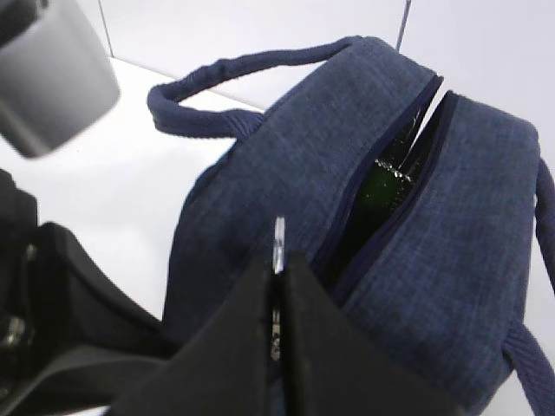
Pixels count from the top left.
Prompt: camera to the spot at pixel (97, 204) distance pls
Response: It's about 42.2 centimeters away.

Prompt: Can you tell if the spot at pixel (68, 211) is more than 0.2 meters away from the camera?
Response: Yes

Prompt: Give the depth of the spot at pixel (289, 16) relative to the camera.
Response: Around 45.8 centimeters.

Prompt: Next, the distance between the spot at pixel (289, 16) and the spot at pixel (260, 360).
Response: My estimate is 44.4 centimeters.

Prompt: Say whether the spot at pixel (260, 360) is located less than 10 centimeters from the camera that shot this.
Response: Yes

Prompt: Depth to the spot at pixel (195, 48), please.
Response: I'd say 55.3 centimeters.

